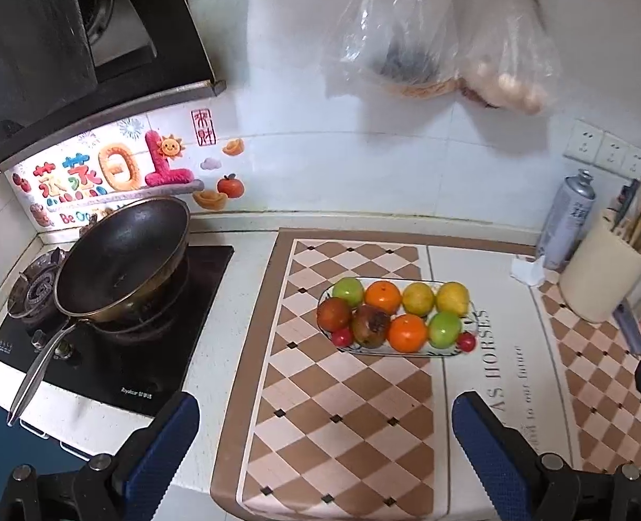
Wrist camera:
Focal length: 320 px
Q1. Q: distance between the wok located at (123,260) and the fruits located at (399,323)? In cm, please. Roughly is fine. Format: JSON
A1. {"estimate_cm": 56}

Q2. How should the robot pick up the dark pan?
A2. It should grip the pan firmly by its long handle and keep it level, treating the metal as possibly hot.

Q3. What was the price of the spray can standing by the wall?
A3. I can't tell its price from the photo.

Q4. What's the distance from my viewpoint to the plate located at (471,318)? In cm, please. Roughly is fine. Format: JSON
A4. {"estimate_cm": 50}

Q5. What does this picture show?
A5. It shows a kitchen counter with a dark pan on a black stove, a plate of colourful fruit on a brown and white checkered mat, a spray can and a utensil holder, with two dark gripper parts at the bottom edge.

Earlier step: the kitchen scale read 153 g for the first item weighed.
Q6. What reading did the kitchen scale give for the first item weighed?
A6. The scale read 153 g.

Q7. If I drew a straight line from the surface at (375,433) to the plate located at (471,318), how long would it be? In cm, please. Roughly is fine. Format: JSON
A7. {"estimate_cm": 26}

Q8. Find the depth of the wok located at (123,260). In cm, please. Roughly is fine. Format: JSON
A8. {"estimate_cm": 59}

